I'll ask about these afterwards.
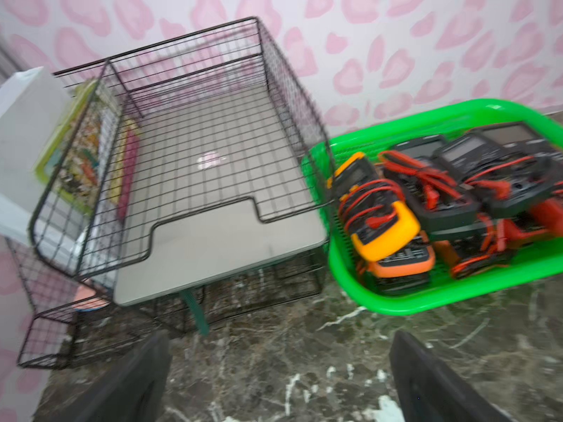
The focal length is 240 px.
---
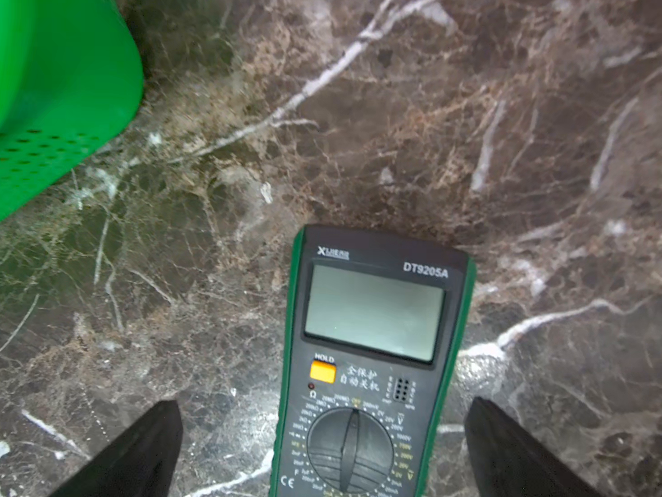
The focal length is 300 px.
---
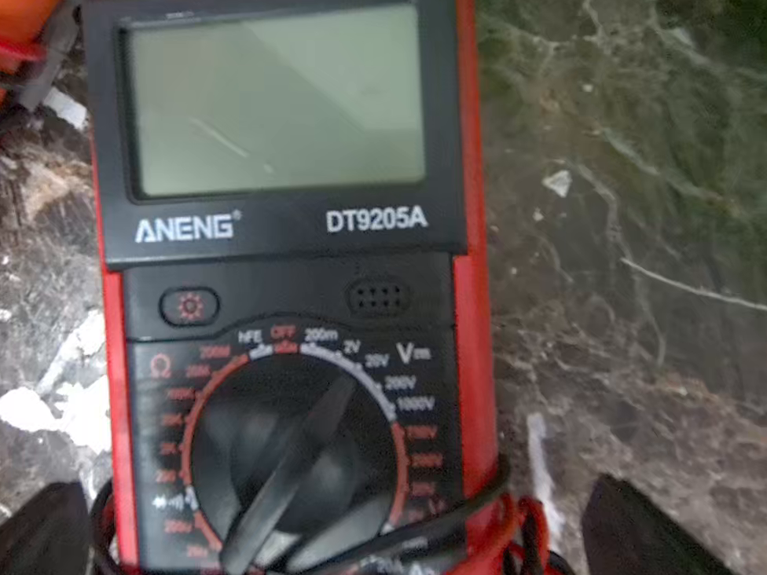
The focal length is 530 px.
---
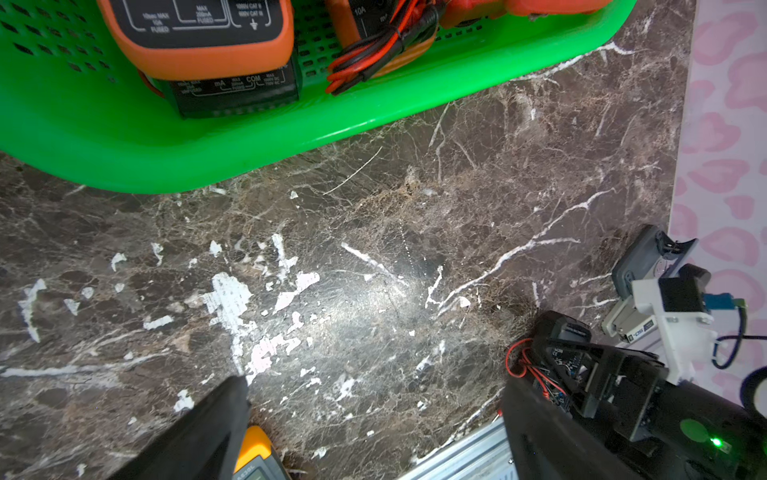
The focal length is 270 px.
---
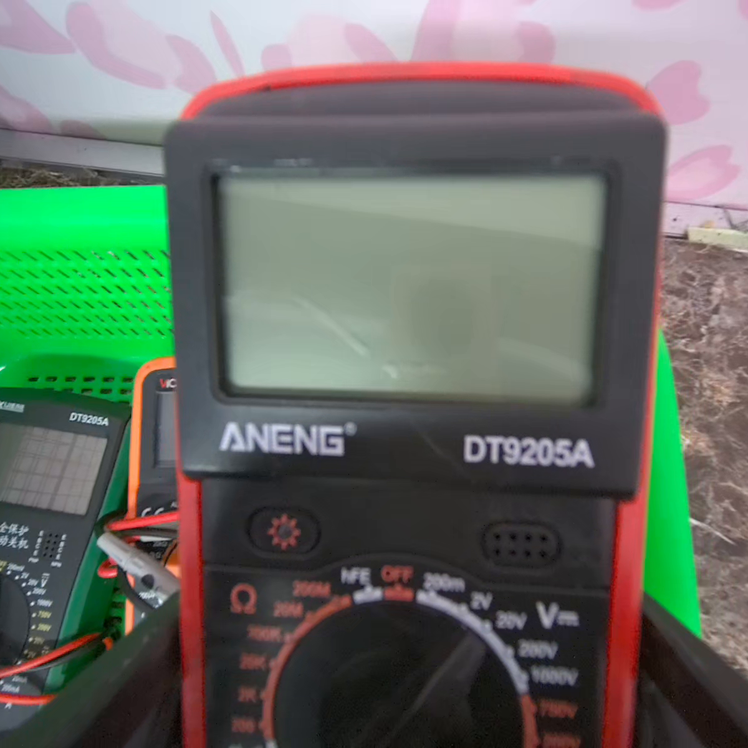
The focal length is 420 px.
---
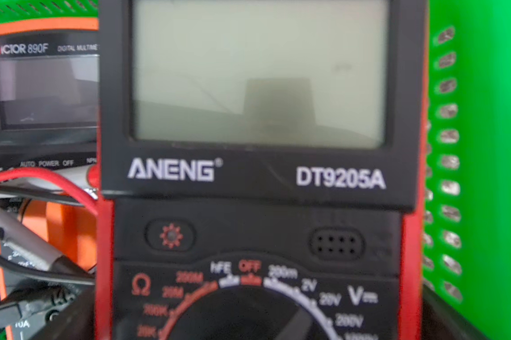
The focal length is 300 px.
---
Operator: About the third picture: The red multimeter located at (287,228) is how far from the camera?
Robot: 11.2 centimetres.
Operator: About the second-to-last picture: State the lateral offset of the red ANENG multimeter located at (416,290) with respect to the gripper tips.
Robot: Estimate: 0.1 centimetres right.
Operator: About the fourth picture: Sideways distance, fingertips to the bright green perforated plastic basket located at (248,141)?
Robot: 5.6 centimetres left to line up with the bright green perforated plastic basket located at (248,141).
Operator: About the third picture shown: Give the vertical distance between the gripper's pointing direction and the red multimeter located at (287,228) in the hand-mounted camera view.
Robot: The red multimeter located at (287,228) is 3.5 centimetres up.
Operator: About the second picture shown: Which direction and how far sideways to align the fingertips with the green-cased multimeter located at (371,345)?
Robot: Close to 2.3 centimetres right.
